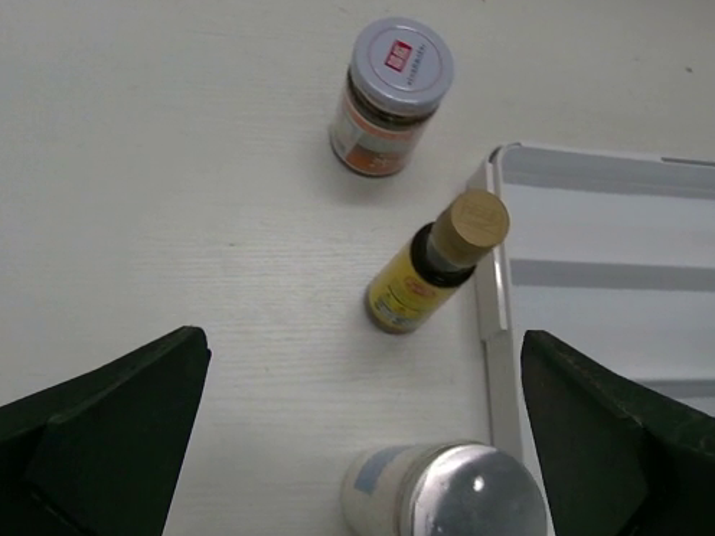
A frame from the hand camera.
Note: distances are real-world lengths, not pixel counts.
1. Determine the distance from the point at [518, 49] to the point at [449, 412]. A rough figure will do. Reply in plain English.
Measured point to point, the point at [518, 49] and the point at [449, 412] are 12 inches apart.
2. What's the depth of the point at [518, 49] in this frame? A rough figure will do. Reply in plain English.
The distance from the camera to the point at [518, 49] comes out to 19 inches.
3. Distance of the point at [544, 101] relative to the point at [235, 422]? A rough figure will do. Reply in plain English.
Taking depth into account, the point at [235, 422] and the point at [544, 101] are 14 inches apart.
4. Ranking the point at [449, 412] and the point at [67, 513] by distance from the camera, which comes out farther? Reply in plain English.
In this photo, of the point at [449, 412] and the point at [67, 513], the more distant one is the point at [449, 412].
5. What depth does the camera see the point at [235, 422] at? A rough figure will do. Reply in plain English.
The image puts the point at [235, 422] at a depth of 14 inches.
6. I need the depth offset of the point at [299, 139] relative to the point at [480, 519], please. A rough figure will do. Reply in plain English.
The camera's distance to the point at [299, 139] is greater than its distance to the point at [480, 519] by 8 inches.
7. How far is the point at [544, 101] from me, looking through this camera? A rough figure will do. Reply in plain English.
The z-distance from the camera to the point at [544, 101] is 18 inches.
